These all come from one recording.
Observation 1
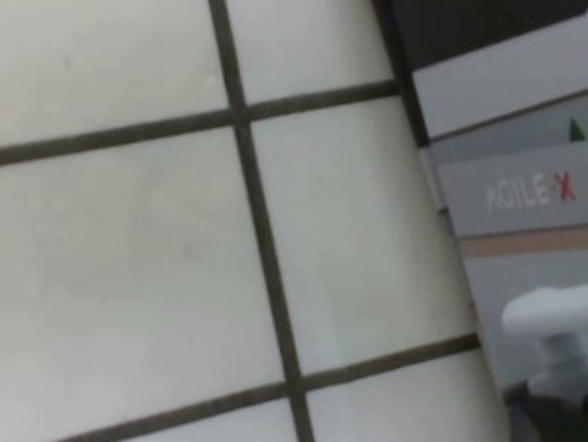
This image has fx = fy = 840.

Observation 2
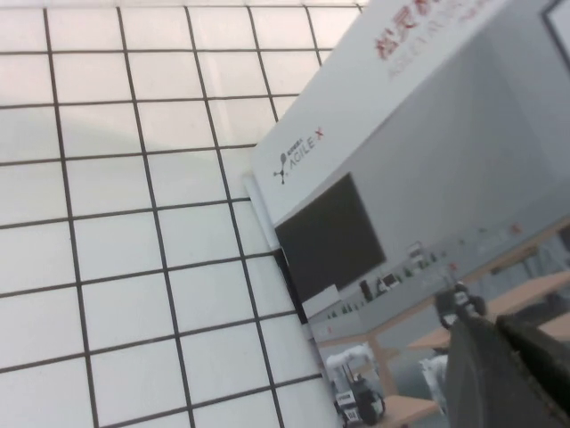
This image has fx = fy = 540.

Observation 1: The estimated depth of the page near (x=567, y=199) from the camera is 160 millimetres.
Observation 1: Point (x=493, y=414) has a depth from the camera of 174 millimetres.
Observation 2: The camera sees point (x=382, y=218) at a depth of 296 millimetres.
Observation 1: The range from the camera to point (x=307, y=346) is 164 millimetres.
